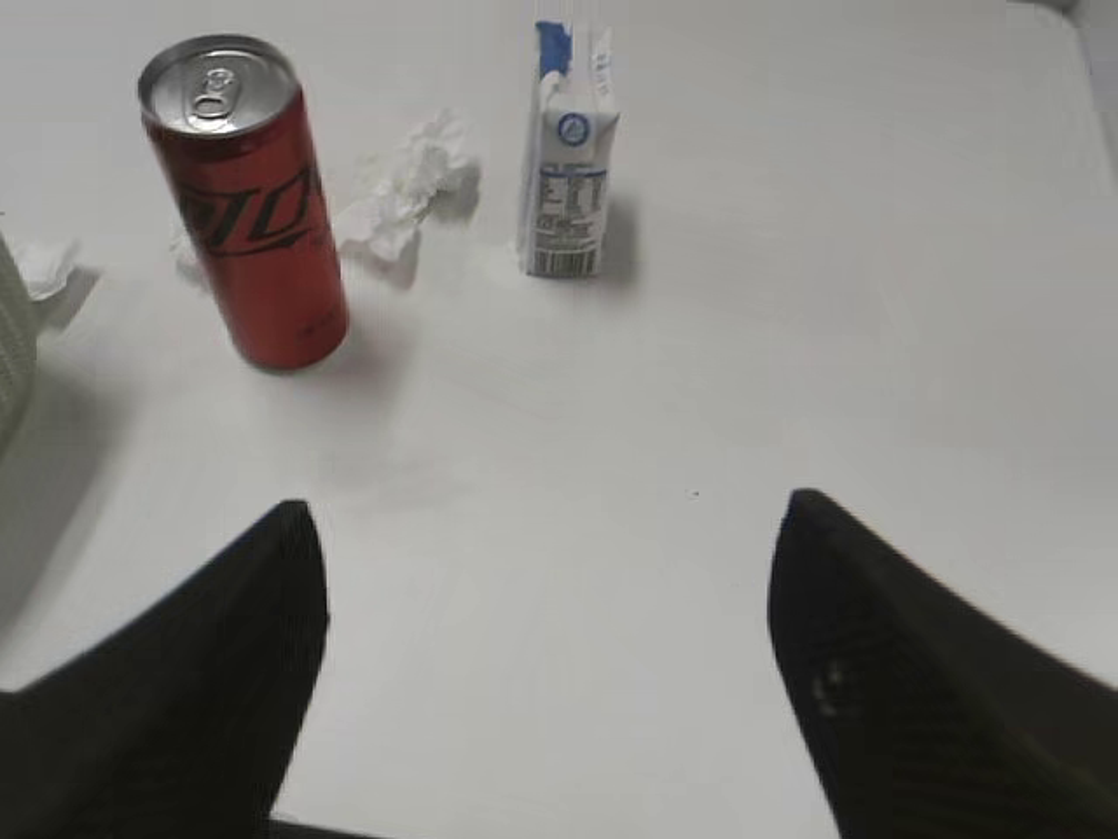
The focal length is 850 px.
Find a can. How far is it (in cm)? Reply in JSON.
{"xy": [222, 105], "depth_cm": 29.2}
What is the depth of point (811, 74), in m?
0.544
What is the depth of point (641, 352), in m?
0.418
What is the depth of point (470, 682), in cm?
32.6
